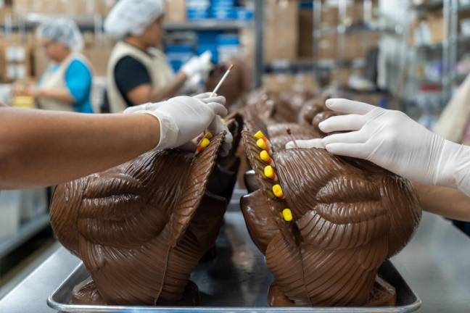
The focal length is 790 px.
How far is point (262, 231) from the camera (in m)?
1.299
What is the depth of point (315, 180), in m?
1.267
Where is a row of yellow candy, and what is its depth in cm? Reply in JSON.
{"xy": [270, 170], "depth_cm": 125.3}
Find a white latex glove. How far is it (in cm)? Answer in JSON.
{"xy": [182, 117], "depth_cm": 131.3}
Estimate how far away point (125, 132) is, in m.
1.227
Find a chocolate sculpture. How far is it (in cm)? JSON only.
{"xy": [323, 220], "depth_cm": 125.6}
